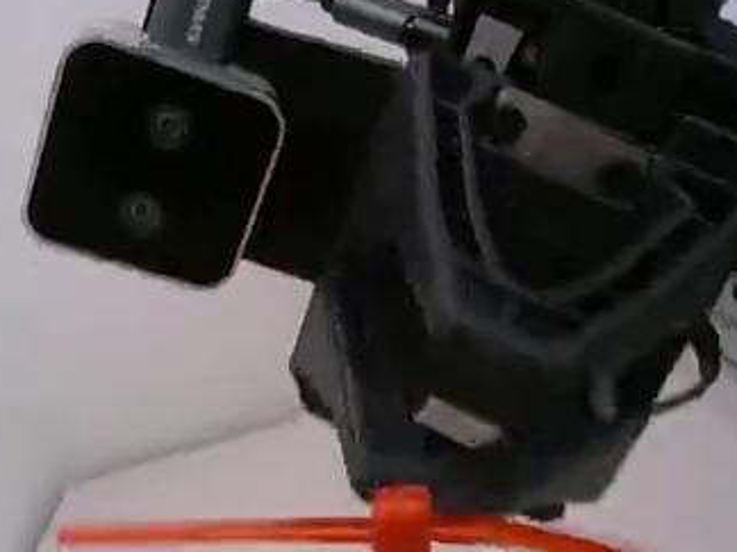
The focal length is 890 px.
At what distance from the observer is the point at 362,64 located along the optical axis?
0.196 meters

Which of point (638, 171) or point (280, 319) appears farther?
point (280, 319)

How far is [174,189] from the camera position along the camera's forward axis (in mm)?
183

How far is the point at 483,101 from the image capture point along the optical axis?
0.155 meters

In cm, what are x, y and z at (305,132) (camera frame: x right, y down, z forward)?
(-1.3, -3.1, 20.0)

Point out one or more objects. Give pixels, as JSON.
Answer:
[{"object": "thin black cable", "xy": [360, 10]}]

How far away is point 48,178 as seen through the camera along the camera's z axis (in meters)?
0.178

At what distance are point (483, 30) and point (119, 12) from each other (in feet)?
2.418

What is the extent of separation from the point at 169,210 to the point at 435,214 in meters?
0.083

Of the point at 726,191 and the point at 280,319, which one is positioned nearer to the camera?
the point at 726,191

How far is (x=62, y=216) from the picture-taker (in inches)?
7.13

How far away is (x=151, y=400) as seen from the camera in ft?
3.145

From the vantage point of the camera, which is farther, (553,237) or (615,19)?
(615,19)

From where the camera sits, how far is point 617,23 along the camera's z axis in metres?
0.175

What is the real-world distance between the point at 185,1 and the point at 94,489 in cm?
85.7

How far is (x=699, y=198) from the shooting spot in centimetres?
15.4

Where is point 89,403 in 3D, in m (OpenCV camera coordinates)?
(-0.295, 0.136, 0.954)

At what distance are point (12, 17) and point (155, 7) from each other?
0.743 meters
